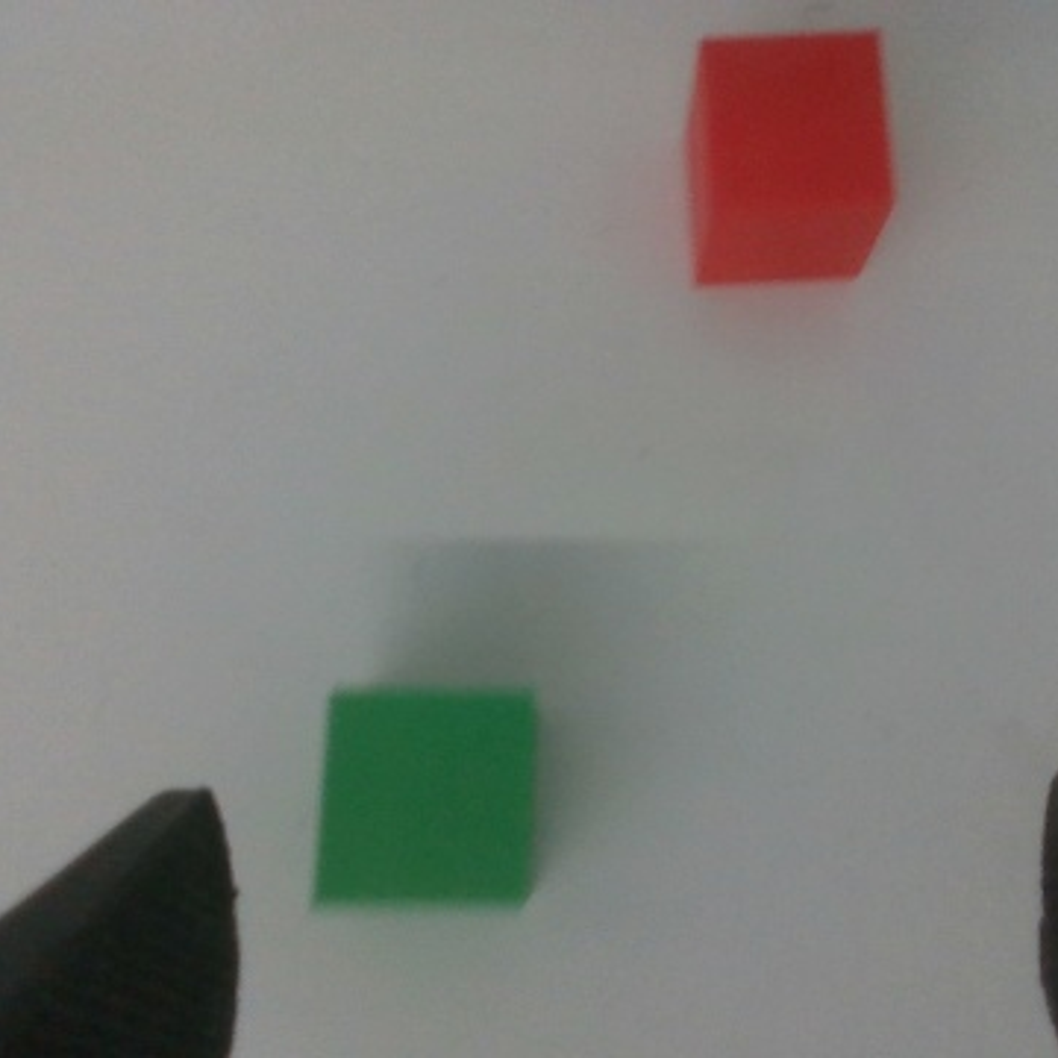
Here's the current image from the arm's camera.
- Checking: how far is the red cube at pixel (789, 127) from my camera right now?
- It's roughly 35.1 cm from the lens.
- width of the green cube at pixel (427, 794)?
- Maybe 4.8 cm.
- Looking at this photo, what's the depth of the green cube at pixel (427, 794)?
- The camera is 31.2 cm from the green cube at pixel (427, 794).
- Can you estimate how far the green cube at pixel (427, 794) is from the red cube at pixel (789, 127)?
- It's about 19.4 cm.
